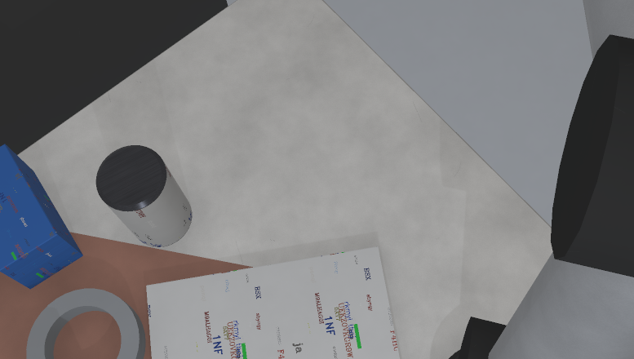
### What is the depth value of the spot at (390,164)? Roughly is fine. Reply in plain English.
Around 83 cm.

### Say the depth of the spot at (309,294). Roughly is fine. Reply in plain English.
Around 77 cm.

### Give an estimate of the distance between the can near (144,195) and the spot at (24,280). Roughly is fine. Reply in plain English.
Estimated: 18 cm.

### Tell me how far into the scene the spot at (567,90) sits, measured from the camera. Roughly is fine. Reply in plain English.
Close to 182 cm.

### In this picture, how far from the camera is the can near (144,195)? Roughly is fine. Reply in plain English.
70 cm.

